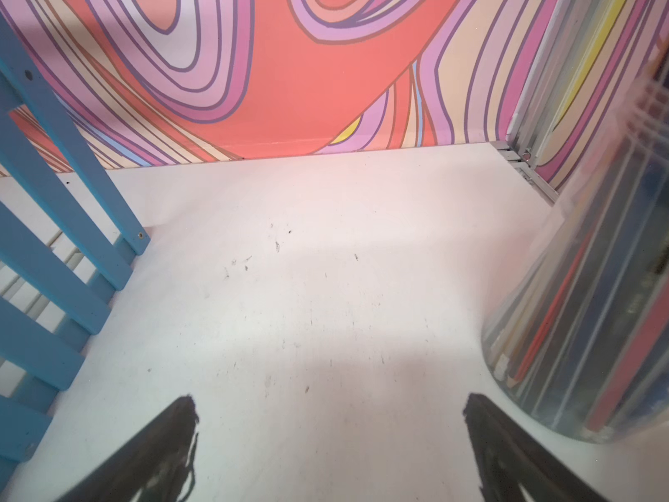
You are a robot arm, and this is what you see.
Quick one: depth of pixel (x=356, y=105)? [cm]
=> 38.8 centimetres
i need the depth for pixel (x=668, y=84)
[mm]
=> 89 millimetres
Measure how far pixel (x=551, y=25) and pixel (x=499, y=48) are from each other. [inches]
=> 2.4 inches
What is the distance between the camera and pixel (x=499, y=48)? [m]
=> 0.356 metres
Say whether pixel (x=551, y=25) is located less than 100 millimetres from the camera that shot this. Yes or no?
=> no
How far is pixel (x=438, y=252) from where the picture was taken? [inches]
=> 9.9 inches
